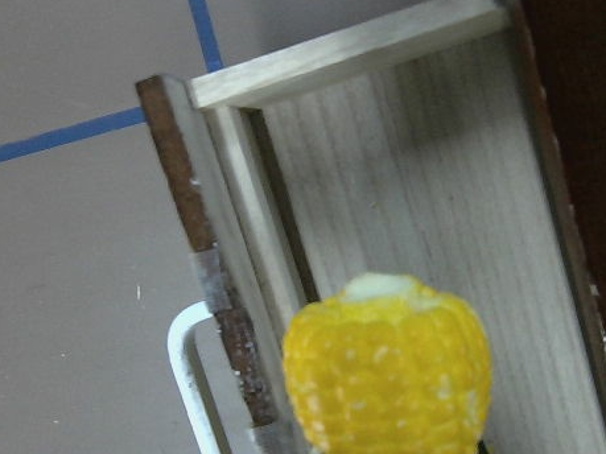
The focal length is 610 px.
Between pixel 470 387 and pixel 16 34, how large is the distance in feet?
1.22

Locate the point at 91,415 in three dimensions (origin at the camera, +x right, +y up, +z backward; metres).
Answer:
(-0.138, -0.123, -0.408)

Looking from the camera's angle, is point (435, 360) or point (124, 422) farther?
point (124, 422)

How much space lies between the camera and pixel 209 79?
21.1 centimetres

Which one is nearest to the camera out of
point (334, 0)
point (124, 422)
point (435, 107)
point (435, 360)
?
point (435, 360)

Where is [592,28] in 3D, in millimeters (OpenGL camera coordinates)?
(79, 55, -164)

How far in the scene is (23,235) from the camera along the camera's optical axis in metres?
0.40

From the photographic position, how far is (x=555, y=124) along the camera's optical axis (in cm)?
16.7

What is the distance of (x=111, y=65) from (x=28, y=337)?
0.596 feet

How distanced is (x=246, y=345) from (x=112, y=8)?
271 millimetres

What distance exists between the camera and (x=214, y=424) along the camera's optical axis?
247 millimetres

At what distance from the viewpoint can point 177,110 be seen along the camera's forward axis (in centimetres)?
19.5

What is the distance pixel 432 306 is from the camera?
0.14 m

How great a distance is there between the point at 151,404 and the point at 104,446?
0.04 meters

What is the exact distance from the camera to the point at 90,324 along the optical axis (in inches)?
15.89

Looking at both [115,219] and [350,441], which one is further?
[115,219]

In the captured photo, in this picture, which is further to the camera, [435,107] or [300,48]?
[435,107]

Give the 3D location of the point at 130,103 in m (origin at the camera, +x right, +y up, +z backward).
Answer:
(-0.106, 0.076, -0.390)

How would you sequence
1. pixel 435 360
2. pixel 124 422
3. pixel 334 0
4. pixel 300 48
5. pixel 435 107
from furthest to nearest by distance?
pixel 124 422, pixel 334 0, pixel 435 107, pixel 300 48, pixel 435 360

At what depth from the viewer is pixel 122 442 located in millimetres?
408

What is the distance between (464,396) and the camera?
0.13m

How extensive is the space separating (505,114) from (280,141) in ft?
0.31

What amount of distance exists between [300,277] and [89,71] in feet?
0.71
